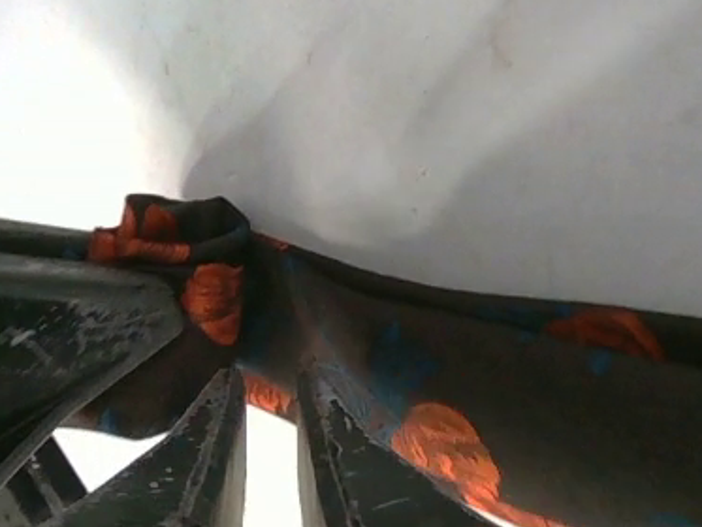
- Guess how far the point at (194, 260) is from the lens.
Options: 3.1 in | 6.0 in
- 6.0 in
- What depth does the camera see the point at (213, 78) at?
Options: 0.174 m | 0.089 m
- 0.174 m
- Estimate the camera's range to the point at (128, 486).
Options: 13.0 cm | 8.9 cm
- 8.9 cm
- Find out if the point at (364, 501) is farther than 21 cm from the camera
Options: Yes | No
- No
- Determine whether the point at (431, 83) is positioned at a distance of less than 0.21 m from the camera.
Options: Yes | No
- Yes
